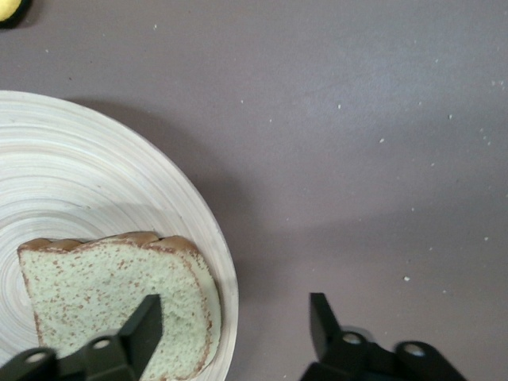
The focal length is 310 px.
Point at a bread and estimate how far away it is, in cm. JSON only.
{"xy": [103, 302], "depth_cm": 21.5}
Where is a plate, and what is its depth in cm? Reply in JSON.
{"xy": [95, 175], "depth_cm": 21.8}
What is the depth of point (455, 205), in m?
0.250
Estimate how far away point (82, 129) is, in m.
0.200
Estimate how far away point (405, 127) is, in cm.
24.1
